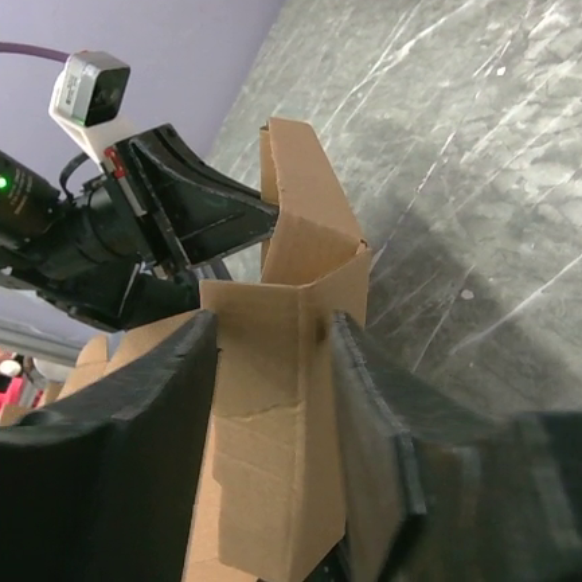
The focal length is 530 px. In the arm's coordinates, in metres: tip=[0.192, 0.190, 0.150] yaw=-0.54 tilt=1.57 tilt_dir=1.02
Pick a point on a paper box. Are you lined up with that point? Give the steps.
Paper box: at (276, 471)
Going straight down, the gripper lands at: (272, 322)
Offset right in the picture ≈ -0.037 m
Offset up in the picture ≈ -0.027 m
Picture right, in the arm's axes = (cos(yaw), sin(yaw)) = (cos(-0.54), sin(-0.54)) = (0.858, -0.514)
Picture up, in the arm's axes = (-sin(yaw), cos(yaw)) = (0.514, 0.858)
Move = offset right × picture right + offset up × picture up = -0.037 × (0.858, -0.514) + (-0.027) × (0.514, 0.858) = (-0.046, -0.004) m
Goal = tip + move = (0.192, 0.190) + (-0.046, -0.004) = (0.146, 0.186) m
Distance to move = √((-0.046)² + (-0.004)²) = 0.046 m
Lined up (within 0.02 m)? 0.046 ≥ 0.02, so no
